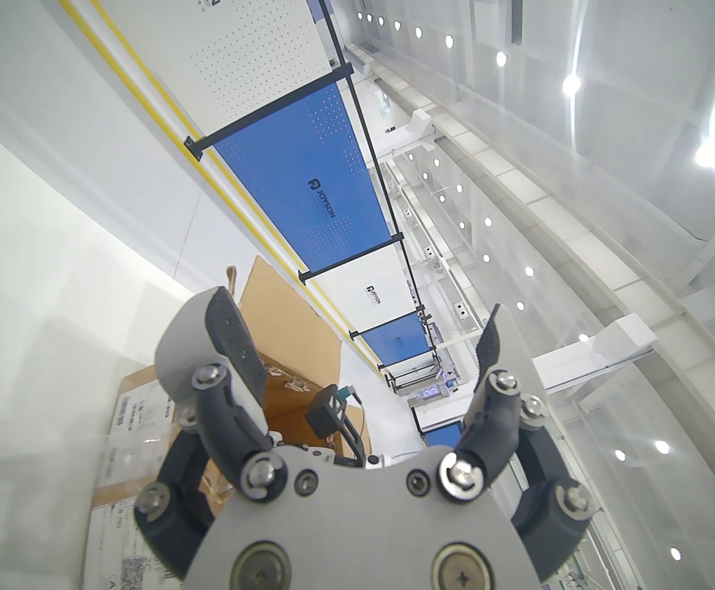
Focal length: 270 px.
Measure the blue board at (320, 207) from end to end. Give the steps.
Physical size ≈ 135.8 cm
Opposite edges: (274, 113), (345, 259)
Size in pixels = √((345 - 274)² + (259 - 113)²) = 162 px
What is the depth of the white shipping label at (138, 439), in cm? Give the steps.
Physical size ≈ 9.6 cm
Opposite edges: (129, 479), (152, 381)
Size in pixels = √((152 - 129)² + (479 - 381)²) = 101 px
Depth = focal length × physical size / size in pixels = 270 × 9.6 / 101 = 25.7 cm
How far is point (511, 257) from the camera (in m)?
7.060
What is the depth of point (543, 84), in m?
5.795
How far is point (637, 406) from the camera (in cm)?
498.2
